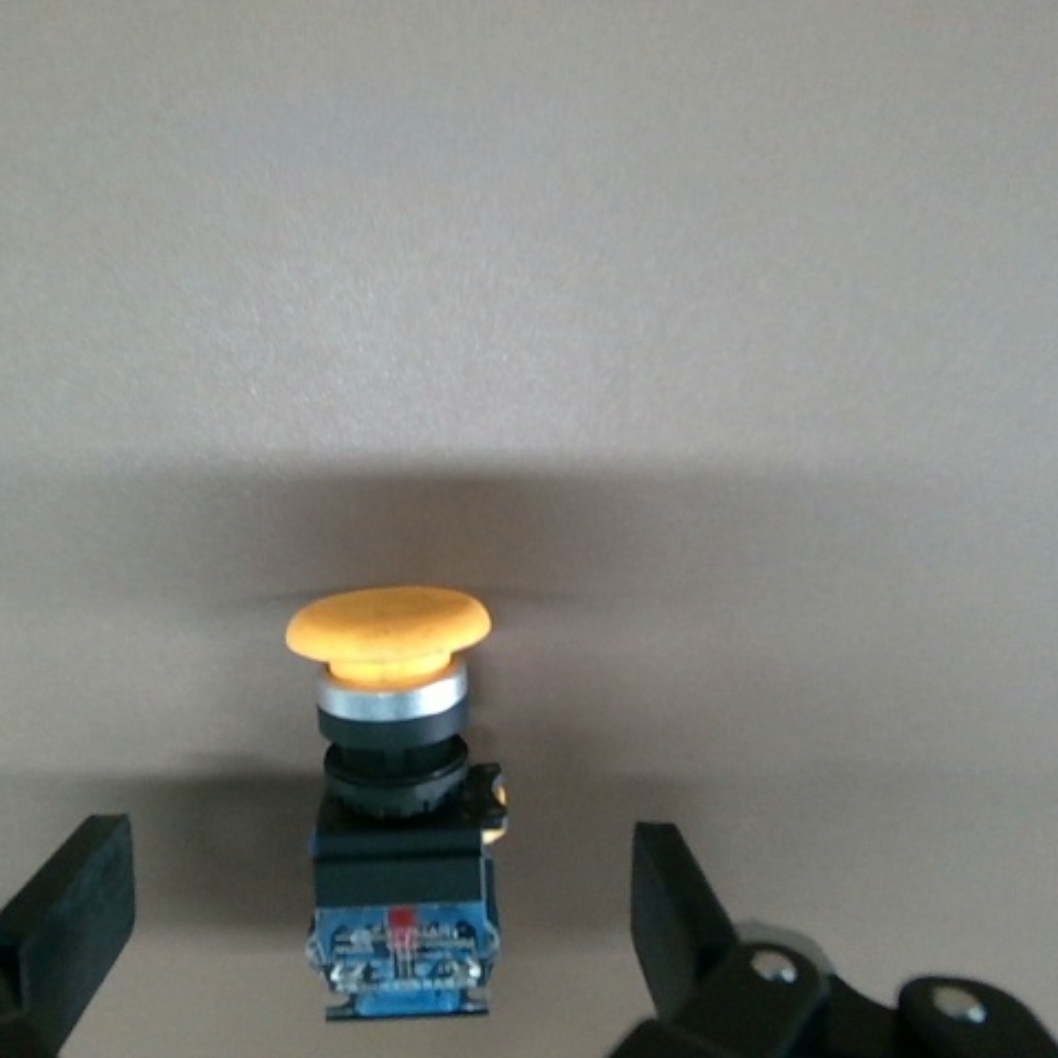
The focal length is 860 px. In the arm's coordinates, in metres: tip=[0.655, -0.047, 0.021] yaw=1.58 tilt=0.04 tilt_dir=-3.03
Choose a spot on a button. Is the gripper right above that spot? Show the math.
Button: at (391, 799)
Going straight down, the gripper lands at: (390, 842)
Gap right in the picture ≈ 0.001 m
Gap up in the picture ≈ 0.012 m
Picture right, in the arm's axes = (cos(yaw), sin(yaw)) = (cos(1.58), sin(1.58)) = (-0.009, 1.000)
Picture up, in the arm's axes = (-sin(yaw), cos(yaw)) = (-1.000, -0.009)
Move = gap right × picture right + gap up × picture up = 0.001 × (-0.009, 1.000) + 0.012 × (-1.000, -0.009) = (-0.012, 0.001) m
New position = tip + move = (0.655, -0.047) + (-0.012, 0.001) = (0.643, -0.046) m
Distance to move = √((-0.012)² + 0.001²) = 0.012 m
Lined up (within 0.02 m)? 0.012 < 0.02, so yes
